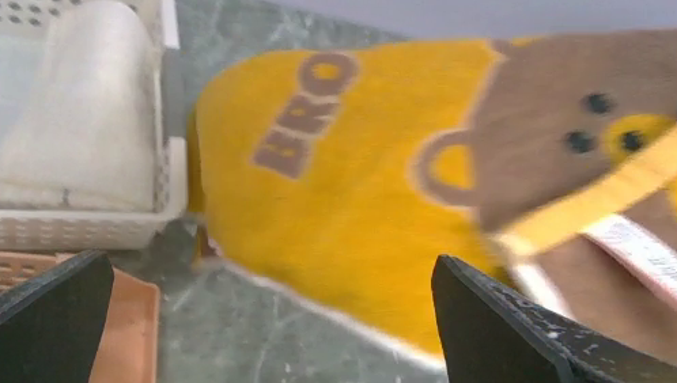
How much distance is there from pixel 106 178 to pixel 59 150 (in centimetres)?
3.8

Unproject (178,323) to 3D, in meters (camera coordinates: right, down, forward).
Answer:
(-0.123, 0.101, 0.441)

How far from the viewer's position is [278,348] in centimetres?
46.7

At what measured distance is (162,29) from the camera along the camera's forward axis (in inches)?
17.60

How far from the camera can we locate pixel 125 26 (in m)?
0.43

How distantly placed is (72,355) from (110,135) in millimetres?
312

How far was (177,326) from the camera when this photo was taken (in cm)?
43.9

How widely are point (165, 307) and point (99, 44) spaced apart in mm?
204

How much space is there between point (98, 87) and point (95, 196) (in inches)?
3.08

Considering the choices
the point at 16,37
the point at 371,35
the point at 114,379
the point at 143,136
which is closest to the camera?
the point at 114,379

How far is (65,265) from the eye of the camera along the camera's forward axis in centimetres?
12.3

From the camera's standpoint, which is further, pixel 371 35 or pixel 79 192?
pixel 371 35

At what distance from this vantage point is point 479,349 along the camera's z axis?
0.371 ft

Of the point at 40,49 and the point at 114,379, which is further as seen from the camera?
the point at 40,49

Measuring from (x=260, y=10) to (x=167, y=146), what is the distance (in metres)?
0.25

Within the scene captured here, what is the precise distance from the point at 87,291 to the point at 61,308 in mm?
15

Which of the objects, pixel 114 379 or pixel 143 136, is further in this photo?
pixel 143 136

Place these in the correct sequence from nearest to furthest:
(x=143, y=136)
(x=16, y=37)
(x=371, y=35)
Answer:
(x=143, y=136), (x=16, y=37), (x=371, y=35)

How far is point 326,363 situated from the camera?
48.1 centimetres

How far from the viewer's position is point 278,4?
629 mm

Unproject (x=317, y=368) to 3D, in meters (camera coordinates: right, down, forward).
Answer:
(-0.018, 0.144, 0.476)

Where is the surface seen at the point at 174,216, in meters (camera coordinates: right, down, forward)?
(-0.112, 0.017, 0.392)

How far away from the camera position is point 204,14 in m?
0.58
